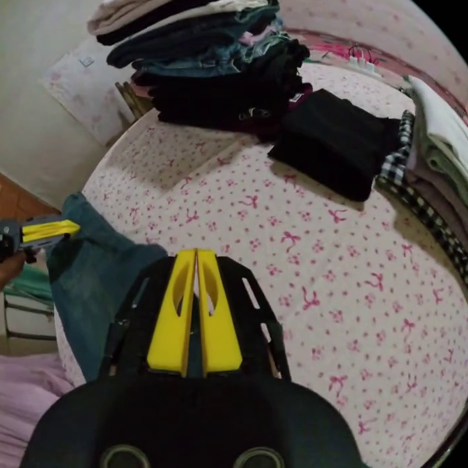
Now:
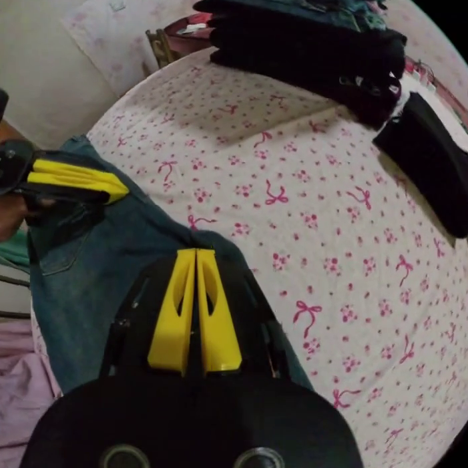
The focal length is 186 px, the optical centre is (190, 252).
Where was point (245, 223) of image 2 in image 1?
[174, 236]
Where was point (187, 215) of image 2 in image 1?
[145, 238]
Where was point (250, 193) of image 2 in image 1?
[178, 219]
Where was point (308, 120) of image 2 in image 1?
[216, 158]
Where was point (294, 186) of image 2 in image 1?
[203, 208]
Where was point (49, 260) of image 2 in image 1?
[66, 277]
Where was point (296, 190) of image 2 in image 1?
[204, 210]
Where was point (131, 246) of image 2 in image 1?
[116, 260]
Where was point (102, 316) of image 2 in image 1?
[103, 303]
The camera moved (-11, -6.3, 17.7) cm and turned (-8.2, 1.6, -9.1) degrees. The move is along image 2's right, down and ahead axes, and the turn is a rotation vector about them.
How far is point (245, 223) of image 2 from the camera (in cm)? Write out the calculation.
Match in image 1: (174, 236)
Lens distortion: small
Without the rotation = (174, 236) rotated by (8.2, -1.6, 9.1) degrees = (173, 206)
Disparity in x = 173 - 245 = -72 px
Pixels from centre = 173 - 190 = -17 px
Depth = (focal length * move right - pixels from centre * move ahead) / disparity = (186 * (-11) - (-17) * 17.7) / (-72) = (-2046 - (-300.9)) / (-72) = -1745.1 / (-72) = 24.2 cm
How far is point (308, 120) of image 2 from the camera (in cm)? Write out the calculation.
Match in image 1: (216, 158)
Lens distortion: too large to triangulate
Estimated depth ~ 25.2 cm
